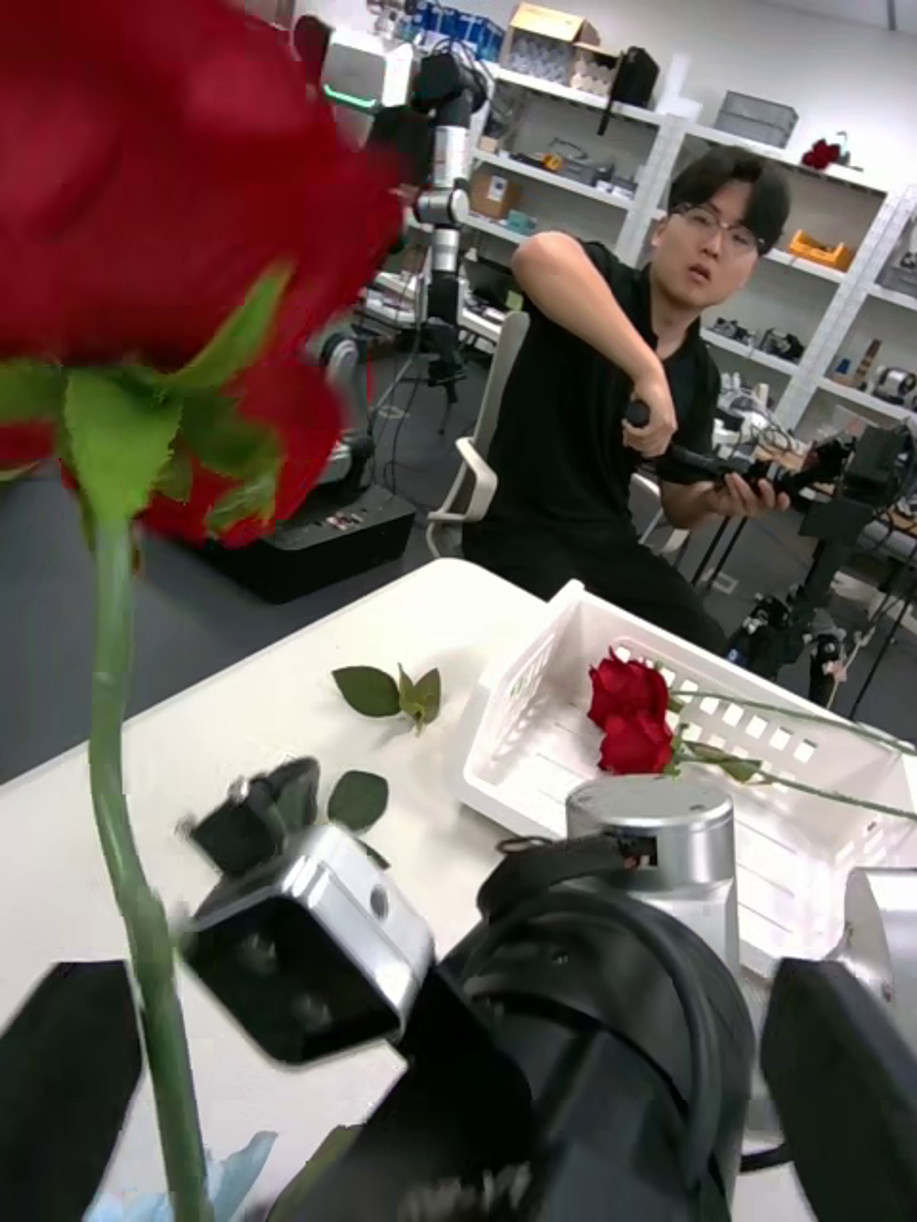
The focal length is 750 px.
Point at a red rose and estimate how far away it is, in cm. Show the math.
Position in the image: (640, 739)
Edge pixels: (602, 743), (671, 743)
Apparent size = 671 − 602 = 69 px
True size ≈ 6.1 cm
Depth = focal length × true size / apparent size = 750 × 6.1 / 69 = 66.3 cm
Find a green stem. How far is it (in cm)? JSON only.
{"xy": [854, 728], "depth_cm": 70.8}
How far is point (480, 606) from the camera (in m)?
0.935
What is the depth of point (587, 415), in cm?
135.8
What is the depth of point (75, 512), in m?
2.253
